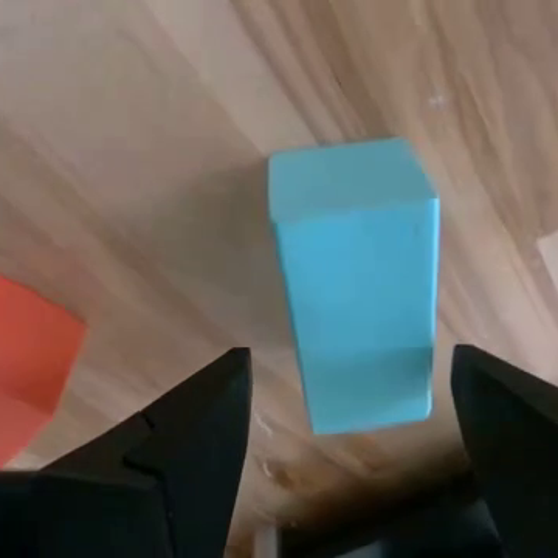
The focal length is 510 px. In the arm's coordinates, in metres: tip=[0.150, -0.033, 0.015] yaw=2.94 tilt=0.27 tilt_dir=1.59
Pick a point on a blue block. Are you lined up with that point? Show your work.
Blue block: pixel (354, 282)
Where the gripper would land: (359, 362)
Error right in the picture: about -0.002 m
Error up in the picture: about 0.021 m
Picture right, in the arm's axes = (cos(yaw), sin(yaw)) = (cos(2.94), sin(2.94)) = (-0.980, 0.200)
Picture up, in the arm's axes = (-sin(yaw), cos(yaw)) = (-0.200, -0.980)
Move = error right * picture right + error up * picture up = -0.002 * (-0.980, 0.200) + 0.021 * (-0.200, -0.980) = (-0.002, -0.021) m
Goal = tip + move = (0.150, -0.033) + (-0.002, -0.021) = (0.148, -0.054) m
Length of the move = sqrt((-0.002)^2 + (-0.021)^2) = 0.021 m
Lined up (within 0.02 m)? 0.021 >= 0.02, so no
